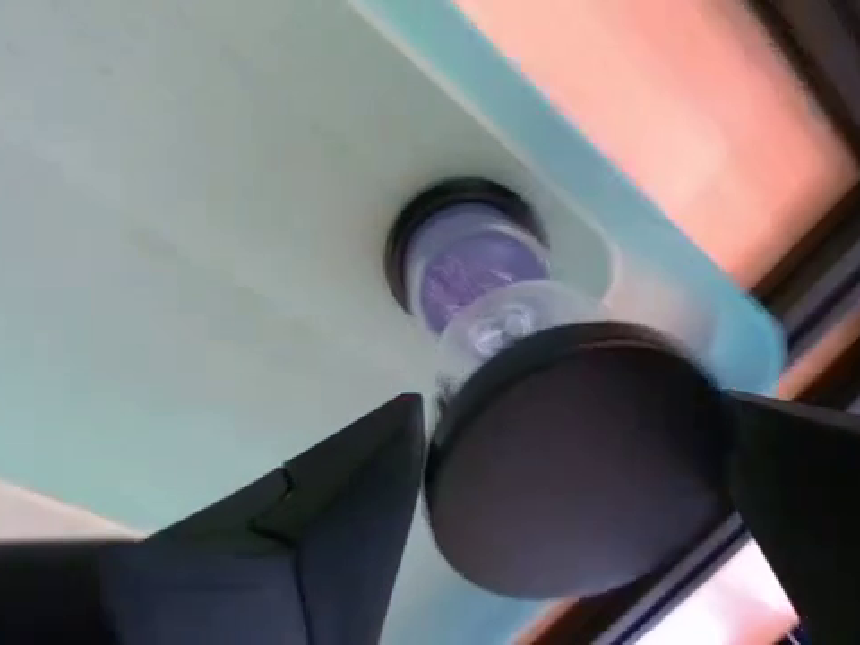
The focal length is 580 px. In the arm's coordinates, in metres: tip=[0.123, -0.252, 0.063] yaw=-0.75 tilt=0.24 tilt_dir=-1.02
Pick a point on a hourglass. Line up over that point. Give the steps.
Hourglass: at (520, 404)
Spot straight below the gripper: (574, 419)
Offset right in the image: about -0.016 m
Offset up in the image: about 0.022 m
Image right, in the arm's axes = (cos(yaw), sin(yaw)) = (cos(-0.75), sin(-0.75)) = (0.732, -0.682)
Image up, in the arm's axes = (-sin(yaw), cos(yaw)) = (0.682, 0.732)
Move = offset right * image right + offset up * image up = -0.016 * (0.732, -0.682) + 0.022 * (0.682, 0.732) = (0.003, 0.027) m
Goal = tip + move = (0.123, -0.252) + (0.003, 0.027) = (0.126, -0.225) m
Distance to move = sqrt(0.003^2 + 0.027^2) = 0.027 m
Lined up to begin with (within 0.02 m)? 0.027 >= 0.02, so no
